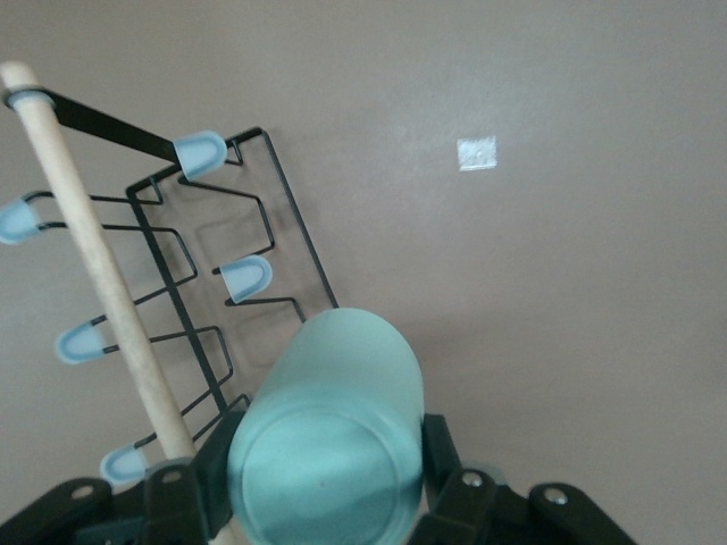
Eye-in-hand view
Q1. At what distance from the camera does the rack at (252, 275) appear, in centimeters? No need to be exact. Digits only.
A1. 23

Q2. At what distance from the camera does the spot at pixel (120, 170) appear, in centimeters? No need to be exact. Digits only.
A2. 39

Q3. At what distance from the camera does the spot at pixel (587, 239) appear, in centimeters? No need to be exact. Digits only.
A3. 35

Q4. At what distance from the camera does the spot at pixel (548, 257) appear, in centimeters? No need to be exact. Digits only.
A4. 36

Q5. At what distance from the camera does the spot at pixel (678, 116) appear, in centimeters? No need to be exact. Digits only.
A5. 34

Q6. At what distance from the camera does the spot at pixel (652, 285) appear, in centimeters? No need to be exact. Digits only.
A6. 35

